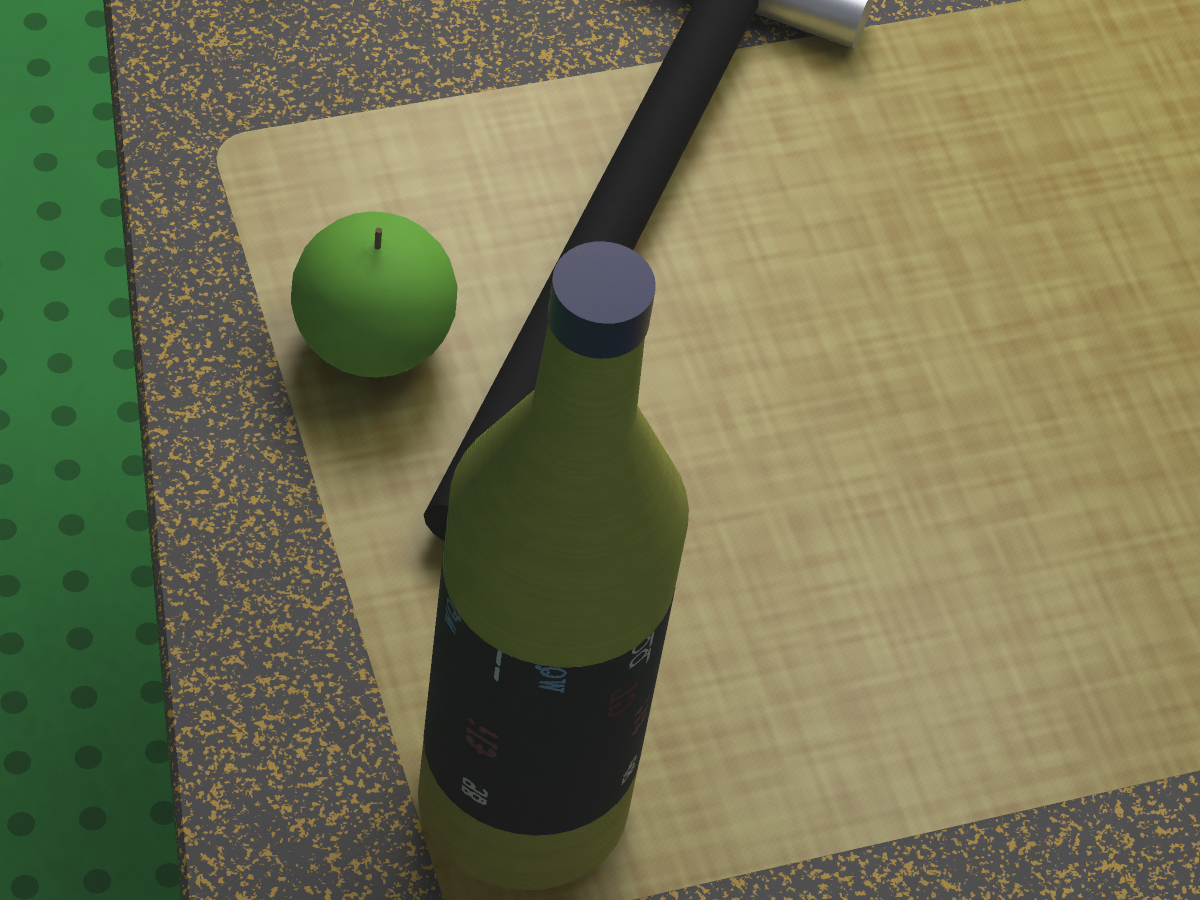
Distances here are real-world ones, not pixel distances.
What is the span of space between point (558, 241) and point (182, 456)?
18.2 centimetres

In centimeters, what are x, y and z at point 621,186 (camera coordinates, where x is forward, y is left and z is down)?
(140.8, -0.9, -10.4)

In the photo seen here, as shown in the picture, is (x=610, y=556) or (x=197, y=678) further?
(x=197, y=678)

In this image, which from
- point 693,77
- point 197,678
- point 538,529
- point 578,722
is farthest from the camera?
point 693,77

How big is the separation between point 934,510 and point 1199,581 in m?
0.104

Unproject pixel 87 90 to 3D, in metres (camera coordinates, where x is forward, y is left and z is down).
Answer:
(2.238, 0.322, -0.226)

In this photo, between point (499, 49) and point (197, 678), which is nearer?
point (197, 678)

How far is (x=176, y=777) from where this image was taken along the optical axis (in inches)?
49.88

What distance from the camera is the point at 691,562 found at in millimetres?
1339

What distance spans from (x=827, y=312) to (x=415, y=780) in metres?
0.272

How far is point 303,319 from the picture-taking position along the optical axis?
52.97 inches

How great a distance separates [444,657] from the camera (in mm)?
1169

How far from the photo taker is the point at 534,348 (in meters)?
1.358

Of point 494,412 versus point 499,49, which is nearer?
point 494,412

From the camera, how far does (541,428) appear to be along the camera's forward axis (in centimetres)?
107.4

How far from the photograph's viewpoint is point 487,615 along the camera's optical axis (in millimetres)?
1122

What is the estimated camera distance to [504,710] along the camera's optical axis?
115.9cm

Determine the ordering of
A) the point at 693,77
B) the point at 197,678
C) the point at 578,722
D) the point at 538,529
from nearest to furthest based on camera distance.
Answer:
the point at 538,529 → the point at 578,722 → the point at 197,678 → the point at 693,77

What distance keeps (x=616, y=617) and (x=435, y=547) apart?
0.229 meters

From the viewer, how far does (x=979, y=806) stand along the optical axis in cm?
129.0

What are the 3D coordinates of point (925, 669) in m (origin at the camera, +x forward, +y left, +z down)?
(1.322, -0.121, 0.081)

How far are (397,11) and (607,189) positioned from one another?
140mm

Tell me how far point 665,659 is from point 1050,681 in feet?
0.472
